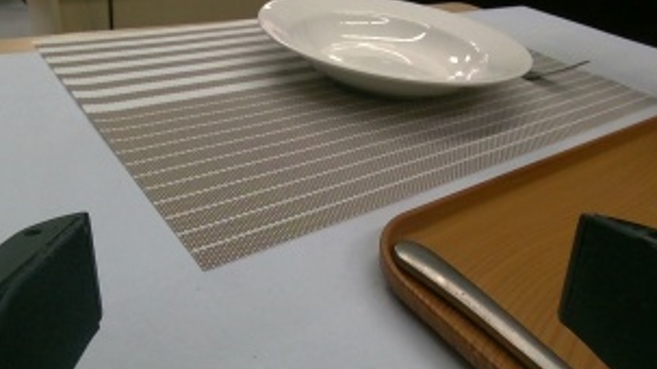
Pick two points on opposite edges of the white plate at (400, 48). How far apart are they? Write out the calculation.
Actual span ≈ 19.0 cm
Opposite edges: (261, 21), (521, 73)
Span in the image = √((521 − 261)² + (73 − 21)²) = 265 px
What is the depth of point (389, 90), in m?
0.32
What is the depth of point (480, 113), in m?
0.35
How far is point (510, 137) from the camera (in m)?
0.32
